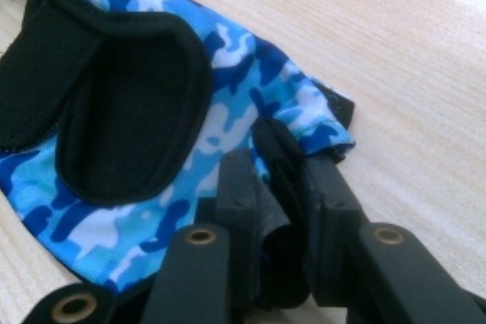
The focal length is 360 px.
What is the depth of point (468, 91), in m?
0.122
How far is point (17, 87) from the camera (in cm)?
9.0
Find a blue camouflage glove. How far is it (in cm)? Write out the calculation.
Position in the image: (136, 111)
Edges: (2, 188), (234, 23)
Span in the image = sqrt((234 - 2)^2 + (188 - 23)^2) = 285 px
Actual span: about 7.4 cm
Distance from the camera = focal length * actual span / span in the image = 360 * 7.4 / 285 = 9.3 cm
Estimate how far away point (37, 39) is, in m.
0.089
